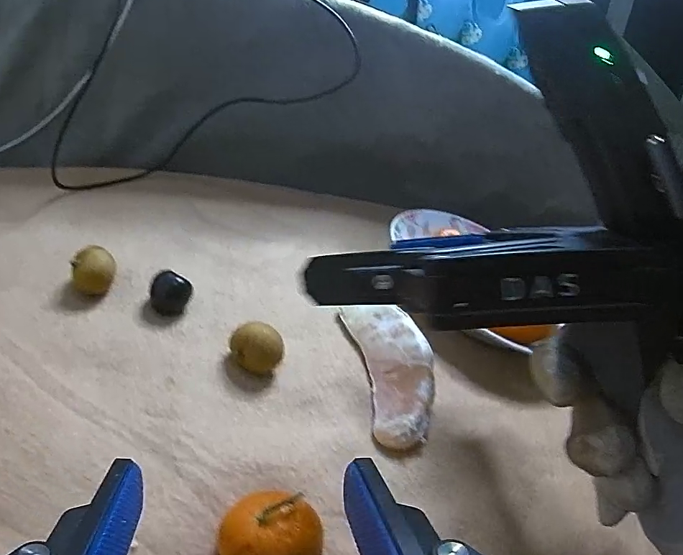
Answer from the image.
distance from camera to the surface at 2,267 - 205 mm.
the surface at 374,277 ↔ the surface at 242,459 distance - 94 mm.
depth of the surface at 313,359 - 240 mm.
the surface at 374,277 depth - 148 mm.
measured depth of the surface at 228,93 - 348 mm.
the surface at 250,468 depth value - 168 mm.
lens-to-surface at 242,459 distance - 171 mm.
